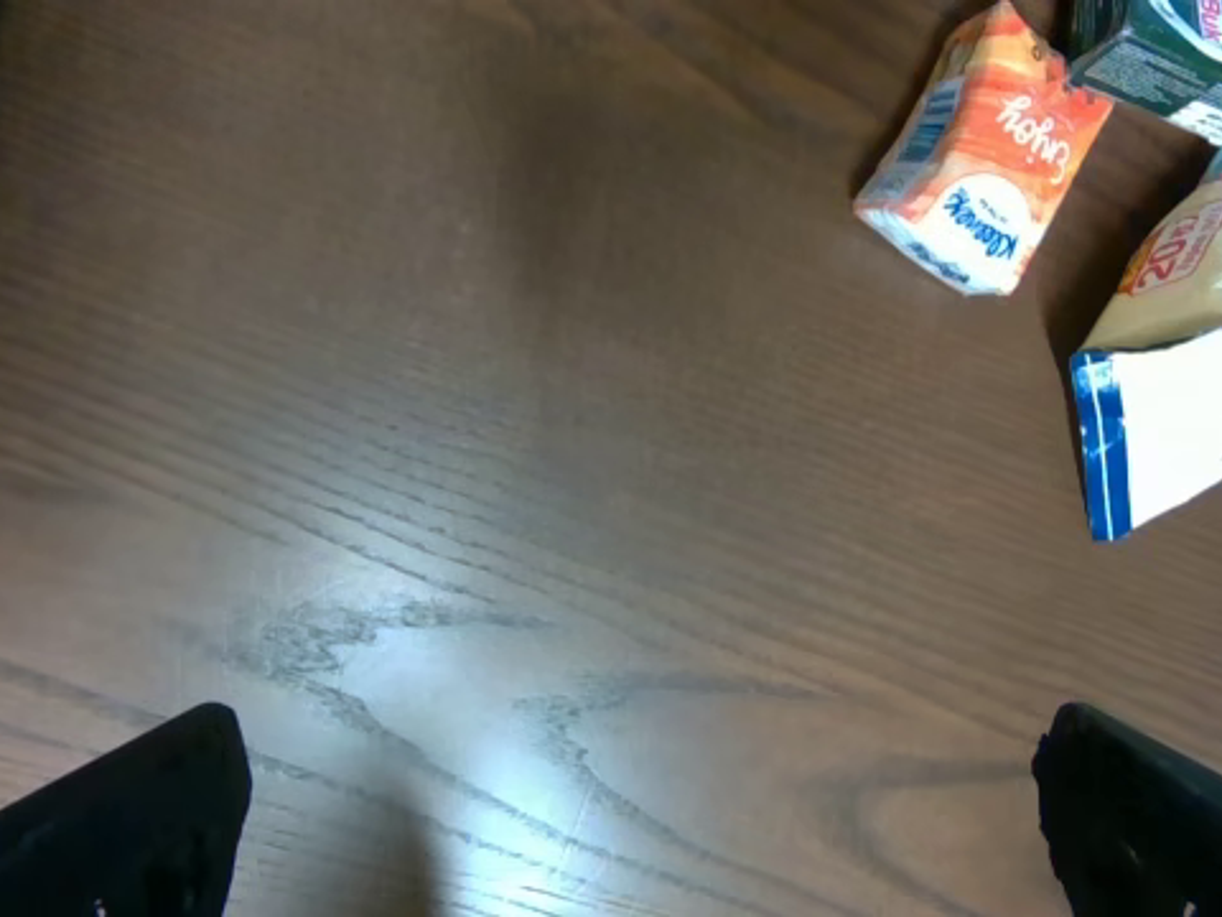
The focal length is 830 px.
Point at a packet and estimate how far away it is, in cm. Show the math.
Position in the image: (961, 199)
Edge pixels: (915, 107), (1065, 193)
Size in the image = √((1065 − 915)² + (193 − 107)²) = 173 px
Real size ≈ 5.3 cm
Depth = focal length × real size / size in the image = 830 × 5.3 / 173 = 25.4 cm
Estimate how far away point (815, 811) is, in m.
0.311
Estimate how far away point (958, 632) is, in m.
0.306
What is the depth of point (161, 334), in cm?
25.8
